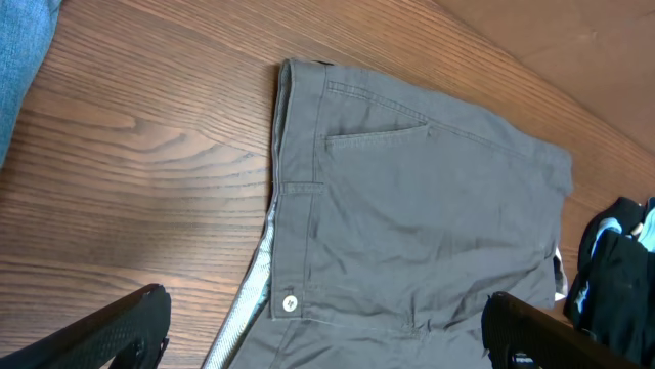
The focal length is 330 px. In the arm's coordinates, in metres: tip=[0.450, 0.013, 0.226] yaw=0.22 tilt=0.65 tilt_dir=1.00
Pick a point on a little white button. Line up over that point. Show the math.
Little white button: pixel (289, 301)
Where the gripper would land: (204, 218)
Gap right in the image ≈ 0.078 m
Gap up in the image ≈ -0.084 m
Image right, in the arm's axes = (cos(yaw), sin(yaw)) = (cos(0.22), sin(0.22)) = (0.976, 0.218)
Image up, in the arm's axes = (-sin(yaw), cos(yaw)) = (-0.218, 0.976)
Move = gap right × image right + gap up × image up = 0.078 × (0.976, 0.218) + (-0.084) × (-0.218, 0.976) = (0.094, -0.065) m
Target = tip + move = (0.450, 0.013) + (0.094, -0.065) = (0.544, -0.052) m
Length of the move = √(0.094² + (-0.065)²) = 0.114 m
Already lined up (within 0.02 m)? 0.114 ≥ 0.02, so no
